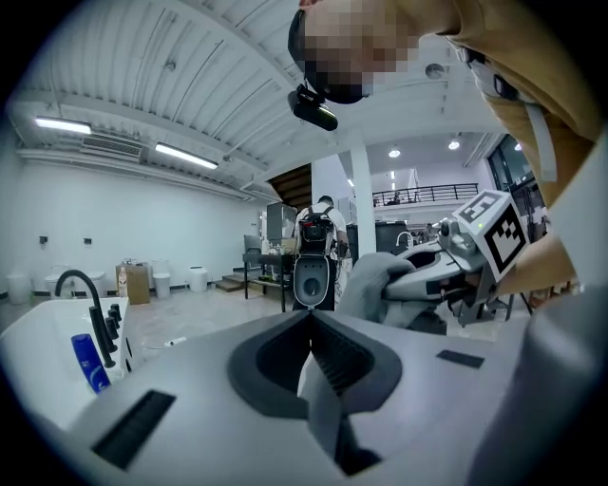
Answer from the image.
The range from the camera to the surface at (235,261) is 4.05m.
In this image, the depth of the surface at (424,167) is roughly 5.92m.
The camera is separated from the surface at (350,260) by 1.88m.
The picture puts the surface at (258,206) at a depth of 4.86m.
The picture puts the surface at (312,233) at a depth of 1.34m.
